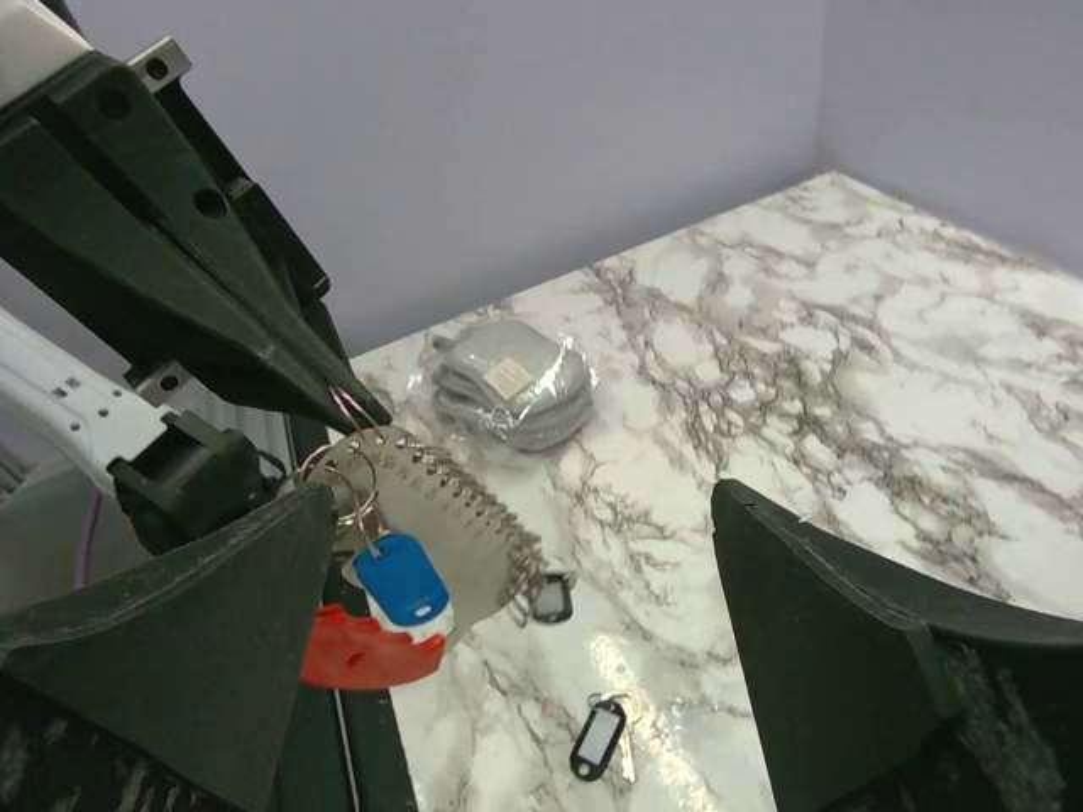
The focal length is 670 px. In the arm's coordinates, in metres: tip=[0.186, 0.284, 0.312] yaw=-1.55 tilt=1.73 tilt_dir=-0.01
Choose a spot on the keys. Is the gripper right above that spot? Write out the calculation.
Keys: pixel (403, 581)
Spot straight below the gripper: below the picture
Offset right in the picture ≈ -0.048 m
Offset up in the picture ≈ 0.020 m
Picture right, in the arm's axes = (cos(yaw), sin(yaw)) = (cos(-1.55), sin(-1.55)) = (0.021, -1.000)
Picture up, in the arm's axes = (-sin(yaw), cos(yaw)) = (1.000, 0.021)
Move = offset right * picture right + offset up * picture up = -0.048 * (0.021, -1.000) + 0.020 * (1.000, 0.021) = (0.019, 0.048) m
Goal = tip + move = (0.186, 0.284) + (0.019, 0.048) = (0.205, 0.332) m
Length of the move = sqrt(0.019^2 + 0.048^2) = 0.052 m
Lined up (within 0.02 m)? 0.052 >= 0.02, so no
